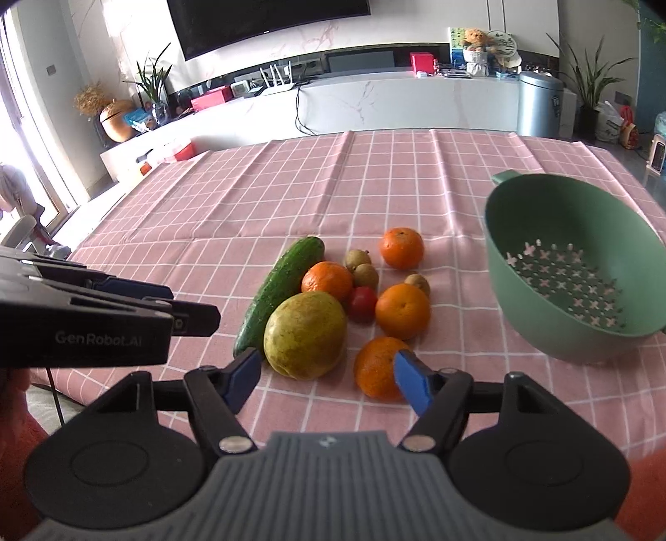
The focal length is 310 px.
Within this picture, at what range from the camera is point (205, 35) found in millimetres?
1391

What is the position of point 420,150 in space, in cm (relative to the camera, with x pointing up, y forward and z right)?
(22.7, 49.3, 15.9)

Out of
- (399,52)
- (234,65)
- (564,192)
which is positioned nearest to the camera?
(564,192)

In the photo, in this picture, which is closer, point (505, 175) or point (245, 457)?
point (245, 457)

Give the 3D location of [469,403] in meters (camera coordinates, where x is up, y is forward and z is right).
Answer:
(-0.037, 0.081, 0.042)

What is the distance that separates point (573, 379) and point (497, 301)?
10.5 centimetres

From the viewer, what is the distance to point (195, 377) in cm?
8.6

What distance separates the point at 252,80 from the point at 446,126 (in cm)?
127.1

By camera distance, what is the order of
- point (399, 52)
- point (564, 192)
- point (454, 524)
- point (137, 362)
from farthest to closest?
point (399, 52) > point (564, 192) > point (137, 362) > point (454, 524)

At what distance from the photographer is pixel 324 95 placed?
5.017ft

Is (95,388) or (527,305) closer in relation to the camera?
(527,305)

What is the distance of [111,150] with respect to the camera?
1.921 m

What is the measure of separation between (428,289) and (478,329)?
57 millimetres

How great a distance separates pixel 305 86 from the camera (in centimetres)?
154.2

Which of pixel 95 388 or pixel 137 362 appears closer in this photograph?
pixel 137 362

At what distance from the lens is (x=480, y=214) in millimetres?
347

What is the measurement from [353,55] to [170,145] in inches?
52.40

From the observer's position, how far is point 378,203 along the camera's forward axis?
39.5cm

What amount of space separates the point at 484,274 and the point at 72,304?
0.317 meters

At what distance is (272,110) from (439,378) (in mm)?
1893

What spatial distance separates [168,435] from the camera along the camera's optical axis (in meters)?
0.055

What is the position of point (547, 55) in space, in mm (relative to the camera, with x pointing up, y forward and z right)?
(1403, 1177, 1367)

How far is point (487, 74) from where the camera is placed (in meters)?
1.339
